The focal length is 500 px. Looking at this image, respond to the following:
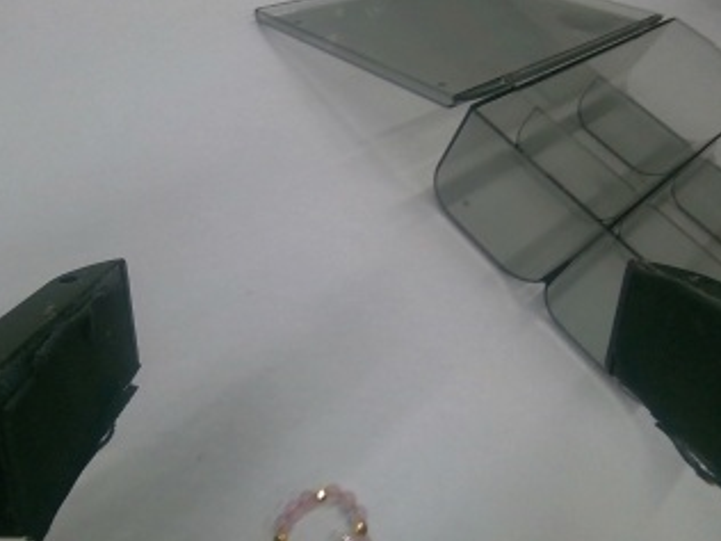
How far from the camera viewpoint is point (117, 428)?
0.13 m

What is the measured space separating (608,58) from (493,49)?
0.07m

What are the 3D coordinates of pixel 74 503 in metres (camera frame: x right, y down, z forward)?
(-0.070, 0.057, 0.115)

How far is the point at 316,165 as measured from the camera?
20.2 cm

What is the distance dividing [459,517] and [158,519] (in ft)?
0.27

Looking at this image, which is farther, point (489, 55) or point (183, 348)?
point (489, 55)

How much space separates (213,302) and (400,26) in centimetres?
20.5

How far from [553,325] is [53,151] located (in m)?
0.20

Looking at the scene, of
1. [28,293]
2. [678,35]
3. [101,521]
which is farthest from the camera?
[678,35]

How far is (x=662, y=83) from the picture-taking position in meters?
0.29

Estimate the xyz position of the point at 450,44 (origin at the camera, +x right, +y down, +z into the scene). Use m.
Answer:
(0.050, -0.128, 0.284)

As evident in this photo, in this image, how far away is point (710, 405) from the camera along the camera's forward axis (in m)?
0.08

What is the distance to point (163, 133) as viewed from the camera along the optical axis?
0.614 feet

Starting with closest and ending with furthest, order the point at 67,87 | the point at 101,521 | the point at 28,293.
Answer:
the point at 101,521, the point at 28,293, the point at 67,87

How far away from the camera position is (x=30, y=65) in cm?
18.5

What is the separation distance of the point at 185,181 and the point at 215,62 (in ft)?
0.24

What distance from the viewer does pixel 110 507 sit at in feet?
0.38

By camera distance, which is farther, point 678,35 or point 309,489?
point 678,35

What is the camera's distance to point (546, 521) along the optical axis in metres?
0.15

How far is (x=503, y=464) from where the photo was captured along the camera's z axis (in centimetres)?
15.7

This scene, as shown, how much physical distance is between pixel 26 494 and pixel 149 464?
72 mm

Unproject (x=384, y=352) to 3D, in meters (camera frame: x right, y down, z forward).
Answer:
(0.008, 0.027, 0.165)
